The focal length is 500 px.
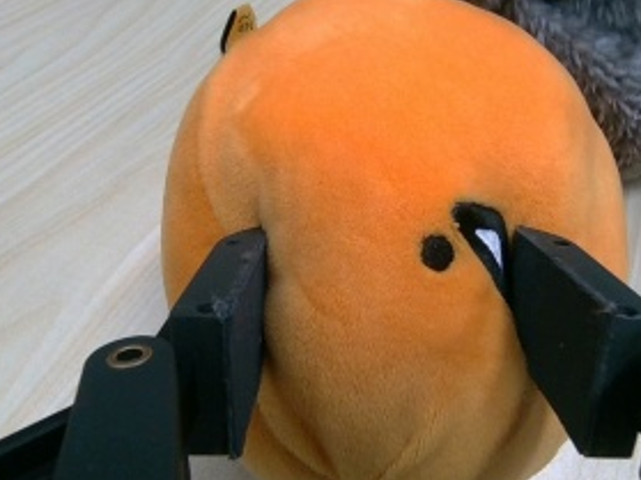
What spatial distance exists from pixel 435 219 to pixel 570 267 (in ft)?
0.071

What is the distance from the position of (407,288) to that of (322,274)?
1.3cm

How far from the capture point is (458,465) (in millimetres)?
77

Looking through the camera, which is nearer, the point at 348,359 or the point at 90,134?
the point at 348,359

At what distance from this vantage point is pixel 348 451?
7.6cm

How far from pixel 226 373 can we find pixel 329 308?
1.9 centimetres

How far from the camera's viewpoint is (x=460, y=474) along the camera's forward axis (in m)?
0.078

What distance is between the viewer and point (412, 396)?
0.246 ft

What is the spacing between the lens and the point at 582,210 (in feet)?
0.303

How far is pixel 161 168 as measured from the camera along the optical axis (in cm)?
22.0

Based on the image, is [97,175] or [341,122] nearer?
[341,122]

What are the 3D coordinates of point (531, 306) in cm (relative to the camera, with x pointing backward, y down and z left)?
(-8.0, 1.1, -3.5)

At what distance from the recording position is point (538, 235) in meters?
0.084

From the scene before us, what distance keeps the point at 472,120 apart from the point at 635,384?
0.155 feet

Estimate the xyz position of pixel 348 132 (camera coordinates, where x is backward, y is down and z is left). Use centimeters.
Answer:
(-8.3, -1.8, -0.5)

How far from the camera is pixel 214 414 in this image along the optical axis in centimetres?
6.8

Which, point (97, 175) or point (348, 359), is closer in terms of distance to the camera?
point (348, 359)

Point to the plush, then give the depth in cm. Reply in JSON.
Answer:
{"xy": [389, 221], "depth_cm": 8.0}
